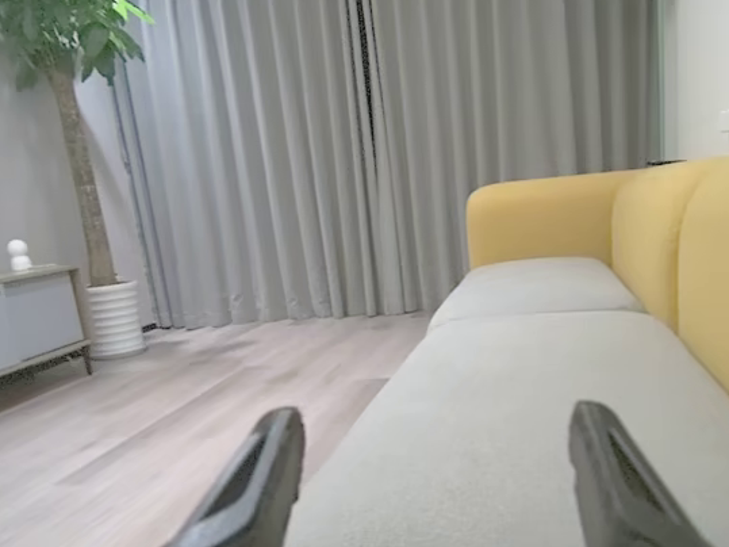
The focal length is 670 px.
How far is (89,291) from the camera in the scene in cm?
325.7

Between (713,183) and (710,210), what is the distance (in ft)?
0.335

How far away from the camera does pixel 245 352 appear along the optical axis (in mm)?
3175

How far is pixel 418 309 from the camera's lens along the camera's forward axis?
3770mm

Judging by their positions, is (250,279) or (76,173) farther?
(250,279)

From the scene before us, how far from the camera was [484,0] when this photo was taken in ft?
11.568

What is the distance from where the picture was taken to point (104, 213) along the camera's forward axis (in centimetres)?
376.6

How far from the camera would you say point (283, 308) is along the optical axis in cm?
396.6

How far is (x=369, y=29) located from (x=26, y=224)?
1.943 meters

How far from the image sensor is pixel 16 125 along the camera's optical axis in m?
3.323

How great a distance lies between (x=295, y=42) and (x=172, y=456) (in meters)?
2.591

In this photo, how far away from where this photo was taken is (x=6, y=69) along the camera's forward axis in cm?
330.4

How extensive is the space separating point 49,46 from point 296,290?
163.8 cm

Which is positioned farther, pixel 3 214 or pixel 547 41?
pixel 547 41

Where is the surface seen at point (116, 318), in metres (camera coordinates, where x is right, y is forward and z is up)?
(-1.195, 3.356, -0.231)

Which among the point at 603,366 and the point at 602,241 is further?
the point at 602,241

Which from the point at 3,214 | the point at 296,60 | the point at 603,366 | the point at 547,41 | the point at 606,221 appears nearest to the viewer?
the point at 603,366

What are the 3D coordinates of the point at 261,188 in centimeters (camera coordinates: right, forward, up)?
(-57.0, 393.2, 46.0)

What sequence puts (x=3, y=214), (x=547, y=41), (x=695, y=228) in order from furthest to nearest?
(x=547, y=41)
(x=3, y=214)
(x=695, y=228)

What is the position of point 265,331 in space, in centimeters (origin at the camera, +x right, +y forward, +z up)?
(-53.7, 370.8, -32.2)

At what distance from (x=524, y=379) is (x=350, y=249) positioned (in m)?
2.912

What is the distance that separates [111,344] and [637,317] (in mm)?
2679

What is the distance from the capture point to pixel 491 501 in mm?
605
